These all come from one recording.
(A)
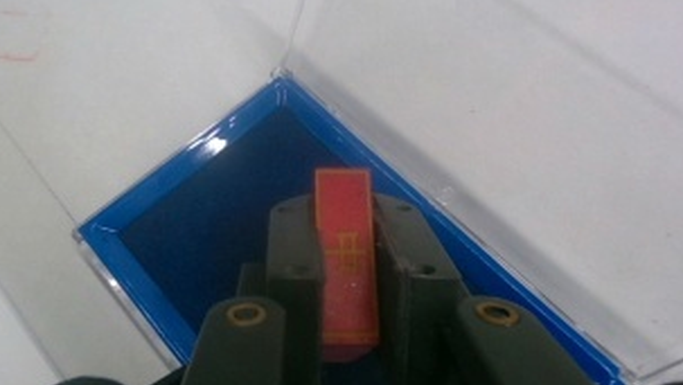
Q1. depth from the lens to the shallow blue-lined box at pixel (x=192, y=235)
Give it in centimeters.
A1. 14.0

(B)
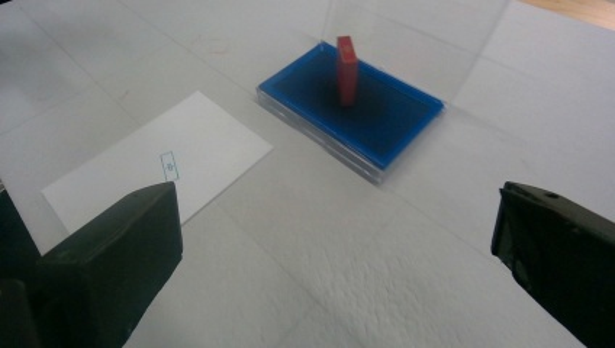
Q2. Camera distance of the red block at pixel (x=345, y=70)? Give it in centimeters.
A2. 22.6

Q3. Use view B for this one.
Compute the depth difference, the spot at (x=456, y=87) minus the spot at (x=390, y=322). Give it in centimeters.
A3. 10.5

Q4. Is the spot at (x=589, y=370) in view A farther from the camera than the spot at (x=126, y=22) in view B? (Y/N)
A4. N.

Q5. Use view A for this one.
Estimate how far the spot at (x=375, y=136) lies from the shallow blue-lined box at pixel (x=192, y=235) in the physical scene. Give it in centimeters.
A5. 7.3

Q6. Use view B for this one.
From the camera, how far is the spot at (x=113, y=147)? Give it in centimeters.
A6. 26.5

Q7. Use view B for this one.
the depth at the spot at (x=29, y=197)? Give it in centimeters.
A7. 24.2

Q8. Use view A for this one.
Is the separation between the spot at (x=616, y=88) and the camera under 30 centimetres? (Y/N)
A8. Y.

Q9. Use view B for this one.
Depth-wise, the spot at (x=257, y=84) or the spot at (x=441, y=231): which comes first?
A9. spot at (x=441, y=231)

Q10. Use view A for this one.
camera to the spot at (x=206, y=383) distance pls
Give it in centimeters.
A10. 5.5

